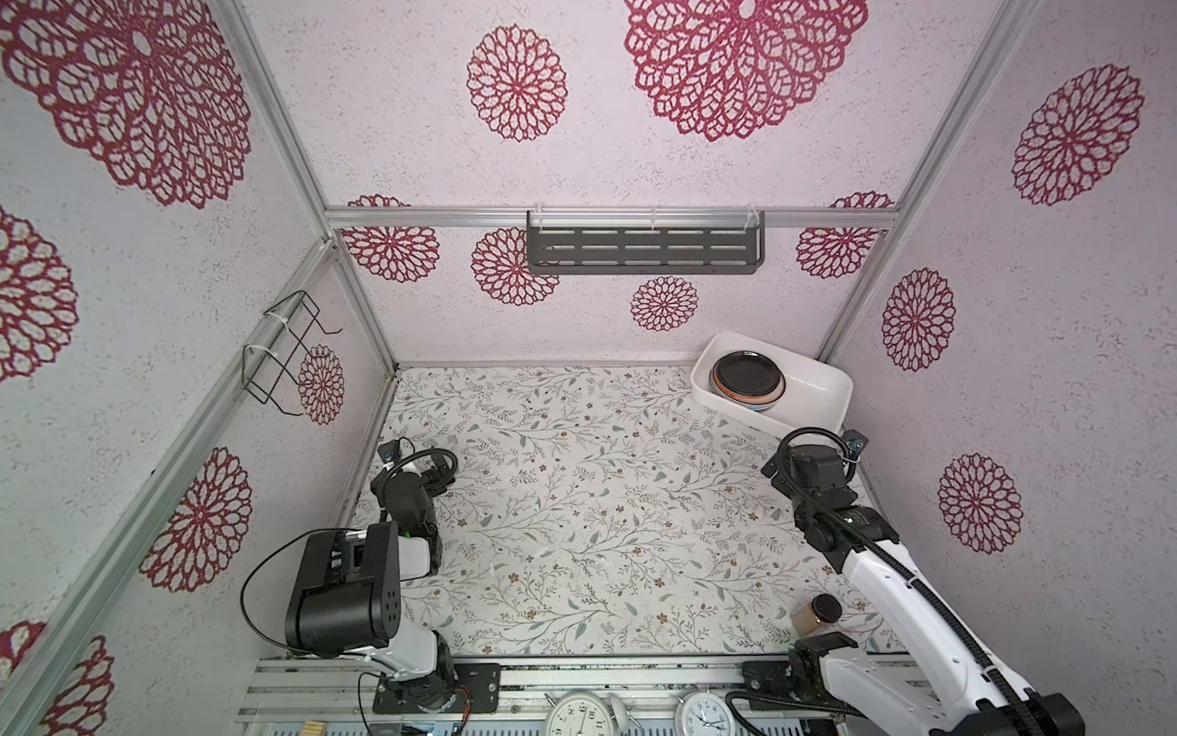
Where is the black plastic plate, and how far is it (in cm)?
(747, 372), 113.9 cm
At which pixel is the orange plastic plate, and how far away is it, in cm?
(780, 387), 111.9 cm
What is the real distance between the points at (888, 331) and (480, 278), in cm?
94.8
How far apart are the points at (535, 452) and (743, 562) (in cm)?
50.1
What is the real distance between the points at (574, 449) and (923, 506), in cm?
73.1
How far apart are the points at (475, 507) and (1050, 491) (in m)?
0.97
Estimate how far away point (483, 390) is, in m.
1.20
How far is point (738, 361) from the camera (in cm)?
115.1
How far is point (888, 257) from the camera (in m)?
1.01
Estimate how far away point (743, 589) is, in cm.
86.3
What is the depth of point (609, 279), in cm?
110.2
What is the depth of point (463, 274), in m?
1.08
